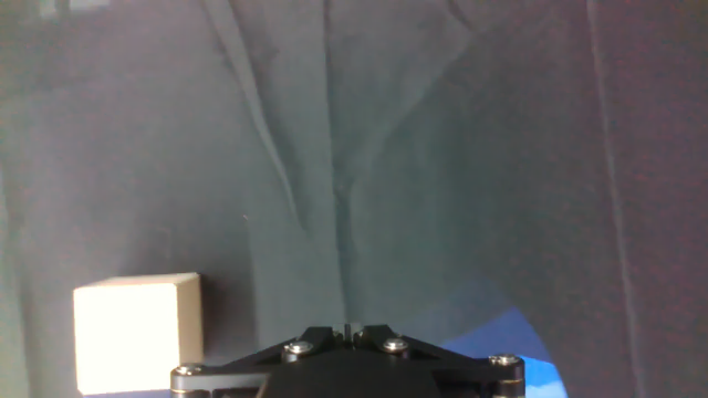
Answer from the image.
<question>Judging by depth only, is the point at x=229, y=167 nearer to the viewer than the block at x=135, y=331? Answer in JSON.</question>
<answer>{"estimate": false}</answer>
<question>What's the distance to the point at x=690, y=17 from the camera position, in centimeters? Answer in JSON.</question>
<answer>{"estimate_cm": 39.6}</answer>
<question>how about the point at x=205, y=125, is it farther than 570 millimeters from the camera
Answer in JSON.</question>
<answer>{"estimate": false}</answer>
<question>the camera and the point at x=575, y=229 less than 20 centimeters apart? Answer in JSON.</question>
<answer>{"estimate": false}</answer>
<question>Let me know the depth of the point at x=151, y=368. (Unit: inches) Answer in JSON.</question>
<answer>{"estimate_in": 11.9}</answer>
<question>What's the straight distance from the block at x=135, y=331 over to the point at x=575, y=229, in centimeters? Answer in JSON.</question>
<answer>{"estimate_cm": 31.5}</answer>
